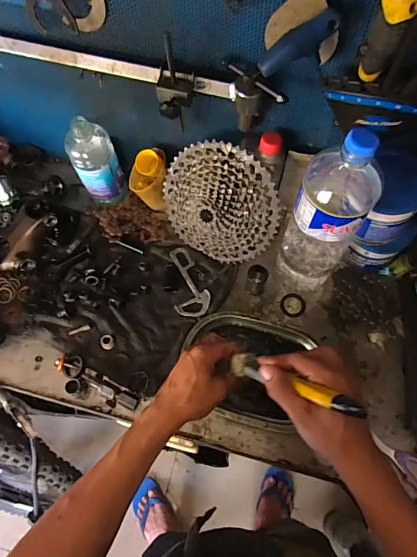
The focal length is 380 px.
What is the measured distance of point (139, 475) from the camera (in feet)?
1.329

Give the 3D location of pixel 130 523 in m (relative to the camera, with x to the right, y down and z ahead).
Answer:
(-0.247, 0.777, 1.214)

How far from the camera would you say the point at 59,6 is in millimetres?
439

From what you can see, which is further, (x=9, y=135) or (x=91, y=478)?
(x=9, y=135)

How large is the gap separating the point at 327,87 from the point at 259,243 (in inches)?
9.42

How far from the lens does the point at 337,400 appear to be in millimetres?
370

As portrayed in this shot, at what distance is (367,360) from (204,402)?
29.1 centimetres

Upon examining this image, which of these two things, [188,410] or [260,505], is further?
[260,505]

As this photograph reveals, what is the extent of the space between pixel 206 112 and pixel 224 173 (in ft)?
0.289

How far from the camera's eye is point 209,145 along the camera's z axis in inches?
22.23

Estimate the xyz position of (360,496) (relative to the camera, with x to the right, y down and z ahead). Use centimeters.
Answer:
(14.6, 20.9, 36.8)

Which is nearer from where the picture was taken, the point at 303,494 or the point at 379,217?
the point at 379,217

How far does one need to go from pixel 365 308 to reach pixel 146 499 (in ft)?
3.325

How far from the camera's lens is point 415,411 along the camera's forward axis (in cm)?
52.4

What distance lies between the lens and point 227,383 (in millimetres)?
473

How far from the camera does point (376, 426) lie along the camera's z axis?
55.3cm

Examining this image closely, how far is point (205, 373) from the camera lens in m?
0.459

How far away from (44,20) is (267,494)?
1316mm

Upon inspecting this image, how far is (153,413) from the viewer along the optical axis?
42.9cm

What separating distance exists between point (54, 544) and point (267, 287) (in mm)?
444

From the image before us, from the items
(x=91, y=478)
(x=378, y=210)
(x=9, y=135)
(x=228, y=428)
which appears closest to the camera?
(x=91, y=478)

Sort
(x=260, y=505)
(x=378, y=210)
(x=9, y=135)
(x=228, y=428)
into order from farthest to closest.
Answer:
(x=260, y=505) → (x=9, y=135) → (x=228, y=428) → (x=378, y=210)

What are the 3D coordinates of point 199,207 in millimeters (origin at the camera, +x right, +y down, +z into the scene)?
(-14, -106, 577)
